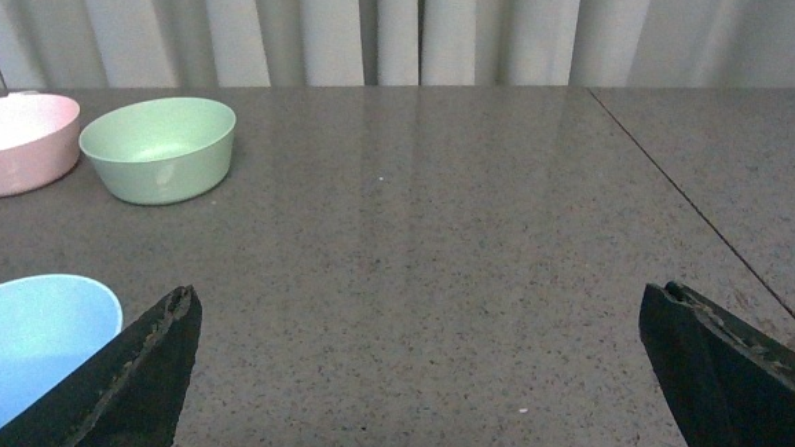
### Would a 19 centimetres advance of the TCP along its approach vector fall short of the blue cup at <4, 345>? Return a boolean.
false

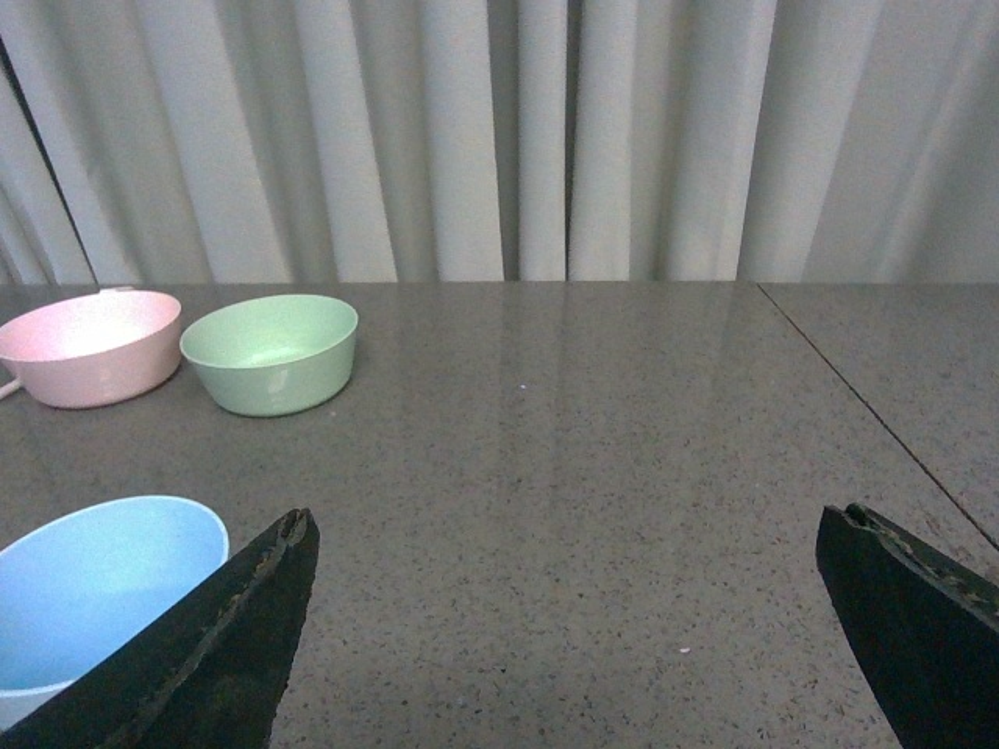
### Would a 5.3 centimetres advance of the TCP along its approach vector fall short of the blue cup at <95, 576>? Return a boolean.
true

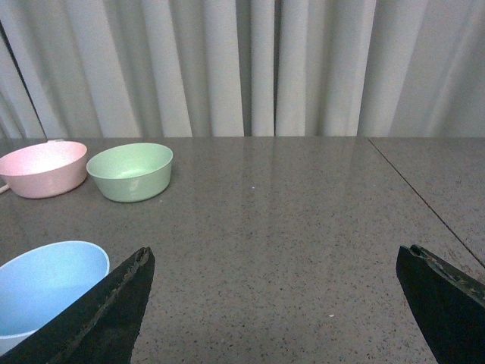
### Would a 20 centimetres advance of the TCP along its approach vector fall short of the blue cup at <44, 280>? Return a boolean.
false

